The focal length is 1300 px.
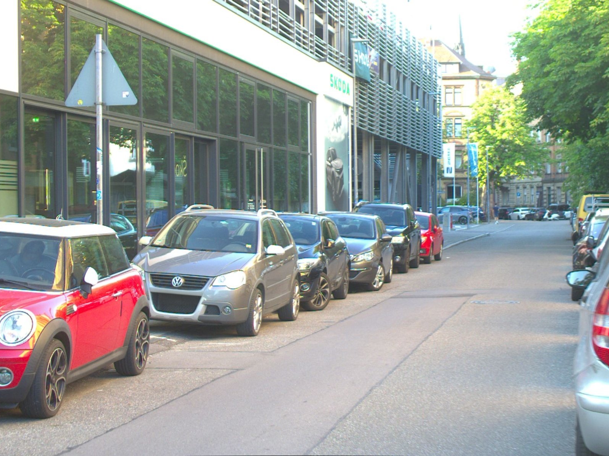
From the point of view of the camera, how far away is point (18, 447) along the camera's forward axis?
878 cm

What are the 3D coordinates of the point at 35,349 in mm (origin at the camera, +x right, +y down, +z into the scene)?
(-1944, 878, 9428)

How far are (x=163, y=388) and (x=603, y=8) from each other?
34252 millimetres

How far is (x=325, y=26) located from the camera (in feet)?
152

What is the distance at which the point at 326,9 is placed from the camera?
43.4 m

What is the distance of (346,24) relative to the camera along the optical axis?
42809mm

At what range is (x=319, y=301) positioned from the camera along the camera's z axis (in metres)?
20.2

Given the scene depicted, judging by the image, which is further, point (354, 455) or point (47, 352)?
point (47, 352)

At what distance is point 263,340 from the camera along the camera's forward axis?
1548 centimetres

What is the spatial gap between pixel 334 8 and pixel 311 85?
5.19 meters

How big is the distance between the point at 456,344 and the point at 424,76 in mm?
50375

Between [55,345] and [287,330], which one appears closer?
[55,345]

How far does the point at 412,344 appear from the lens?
14635mm

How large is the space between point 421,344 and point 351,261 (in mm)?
7497

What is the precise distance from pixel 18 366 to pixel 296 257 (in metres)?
8.34

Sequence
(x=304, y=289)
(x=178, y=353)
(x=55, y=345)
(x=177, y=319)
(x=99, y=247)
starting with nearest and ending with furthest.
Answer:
(x=55, y=345), (x=99, y=247), (x=178, y=353), (x=177, y=319), (x=304, y=289)

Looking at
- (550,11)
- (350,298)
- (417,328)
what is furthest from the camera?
(550,11)

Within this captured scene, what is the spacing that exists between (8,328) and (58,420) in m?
0.80

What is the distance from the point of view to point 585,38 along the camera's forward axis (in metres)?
43.2

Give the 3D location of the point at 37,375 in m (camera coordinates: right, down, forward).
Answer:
(-1.96, 1.08, 9.56)

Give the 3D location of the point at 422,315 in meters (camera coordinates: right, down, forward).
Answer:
(1.69, 1.26, 18.75)

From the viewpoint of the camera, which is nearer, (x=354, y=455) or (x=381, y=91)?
(x=354, y=455)

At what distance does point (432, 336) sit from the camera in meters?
15.6
